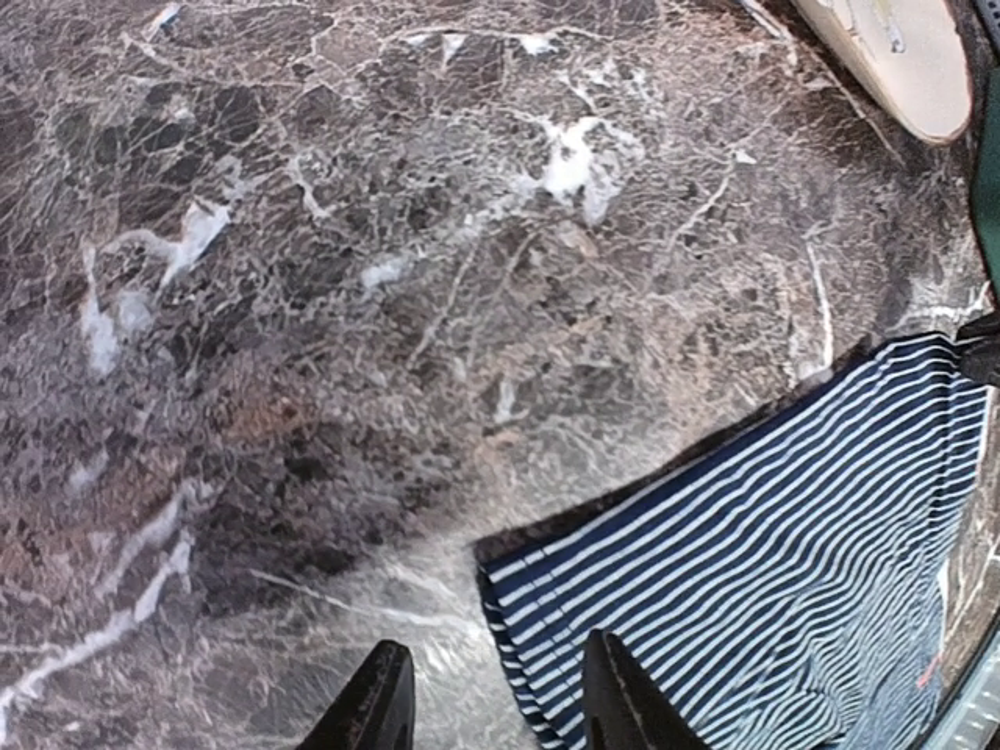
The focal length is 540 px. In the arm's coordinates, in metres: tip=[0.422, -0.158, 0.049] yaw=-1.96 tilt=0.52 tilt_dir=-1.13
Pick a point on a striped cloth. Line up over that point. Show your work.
Striped cloth: at (766, 578)
Where the gripper would land: (450, 597)
Error right in the image ~ 0.112 m
Error up in the image ~ -0.021 m (as if seen from straight overhead; perspective puts the point's pixel above the landing spot)
Image right, in the arm's axes = (cos(yaw), sin(yaw)) = (cos(-1.96), sin(-1.96)) = (-0.379, -0.925)
Image up, in the arm's axes = (-sin(yaw), cos(yaw)) = (0.925, -0.379)
Move = error right * image right + error up * image up = 0.112 * (-0.379, -0.925) + (-0.021) * (0.925, -0.379) = (-0.062, -0.096) m
Target = tip + move = (0.422, -0.158) + (-0.062, -0.096) = (0.360, -0.254) m
Length of the move = sqrt((-0.062)**2 + (-0.096)**2) = 0.114 m
Lined up to begin with (within 0.02 m)? 0.114 >= 0.02, so no
